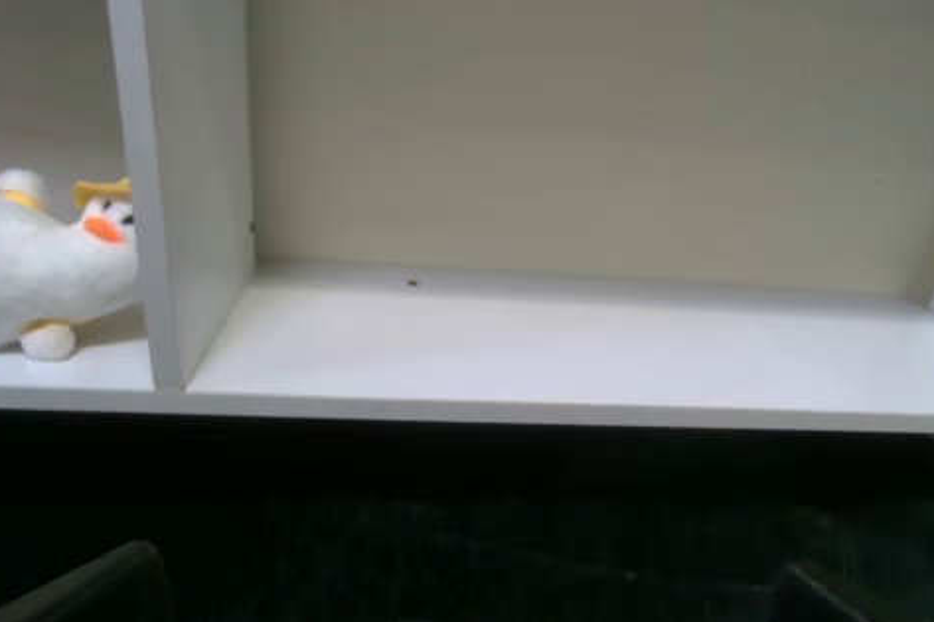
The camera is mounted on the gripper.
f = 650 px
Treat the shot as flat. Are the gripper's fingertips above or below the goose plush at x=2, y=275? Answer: In the shot, the gripper's fingertips are below the goose plush at x=2, y=275.
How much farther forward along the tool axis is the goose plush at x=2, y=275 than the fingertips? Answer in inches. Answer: Still 7.7 inches.
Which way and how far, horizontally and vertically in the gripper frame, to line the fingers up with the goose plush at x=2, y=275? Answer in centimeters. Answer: It's 21.6 centimeters to the left and 2.8 centimeters down.
